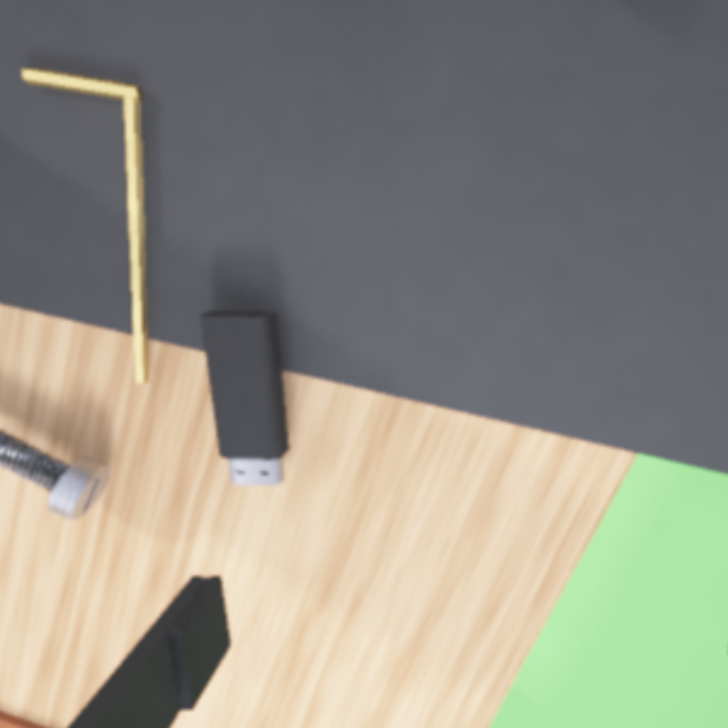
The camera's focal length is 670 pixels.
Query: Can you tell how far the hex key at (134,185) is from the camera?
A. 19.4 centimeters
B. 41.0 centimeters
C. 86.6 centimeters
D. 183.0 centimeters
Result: A.
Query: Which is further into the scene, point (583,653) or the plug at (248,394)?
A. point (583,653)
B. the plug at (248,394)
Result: A.
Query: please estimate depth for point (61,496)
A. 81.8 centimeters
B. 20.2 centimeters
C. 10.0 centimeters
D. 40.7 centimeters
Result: B.
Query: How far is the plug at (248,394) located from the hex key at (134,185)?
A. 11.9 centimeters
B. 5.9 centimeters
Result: B.
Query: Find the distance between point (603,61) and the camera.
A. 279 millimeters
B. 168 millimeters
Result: B.
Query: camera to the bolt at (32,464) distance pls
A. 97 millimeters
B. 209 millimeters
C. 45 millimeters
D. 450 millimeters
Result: B.
